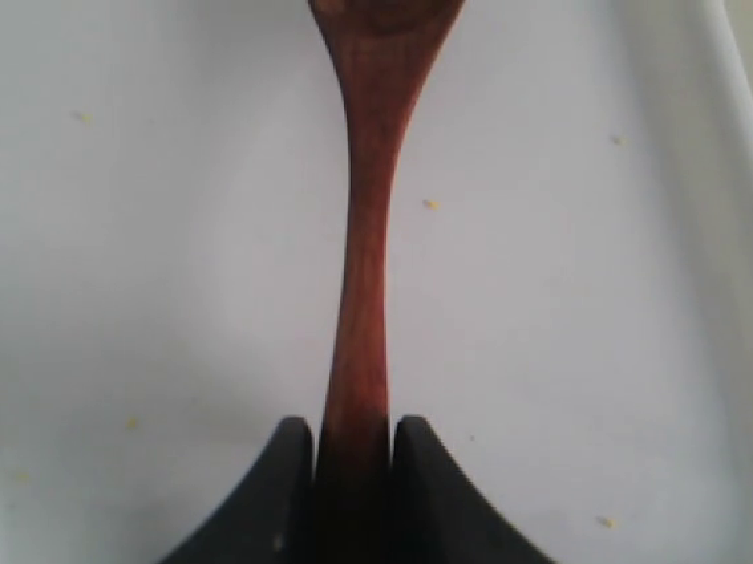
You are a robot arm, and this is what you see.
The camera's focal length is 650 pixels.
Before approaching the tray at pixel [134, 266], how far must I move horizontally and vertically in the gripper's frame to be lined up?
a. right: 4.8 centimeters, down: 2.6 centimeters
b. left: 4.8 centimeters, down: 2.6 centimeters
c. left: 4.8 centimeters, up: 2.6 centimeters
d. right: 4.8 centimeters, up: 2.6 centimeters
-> c
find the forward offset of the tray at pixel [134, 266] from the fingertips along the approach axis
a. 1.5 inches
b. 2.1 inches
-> a
